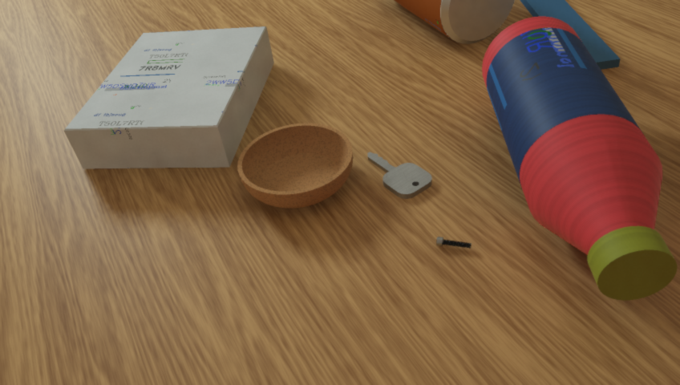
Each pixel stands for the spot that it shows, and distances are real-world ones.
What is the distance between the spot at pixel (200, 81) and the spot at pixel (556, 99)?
227 millimeters.

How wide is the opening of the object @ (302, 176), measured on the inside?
62 millimeters.

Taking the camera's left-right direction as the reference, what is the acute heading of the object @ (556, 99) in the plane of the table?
90 deg.

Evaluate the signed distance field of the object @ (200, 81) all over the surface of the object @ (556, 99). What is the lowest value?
155 millimeters.

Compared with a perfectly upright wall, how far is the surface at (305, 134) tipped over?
11 deg.

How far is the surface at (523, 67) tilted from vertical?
54 deg.

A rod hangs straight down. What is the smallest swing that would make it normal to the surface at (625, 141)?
29 deg.

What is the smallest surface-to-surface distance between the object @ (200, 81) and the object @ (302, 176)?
15 millimeters.

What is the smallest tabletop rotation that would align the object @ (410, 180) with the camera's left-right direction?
53 deg.

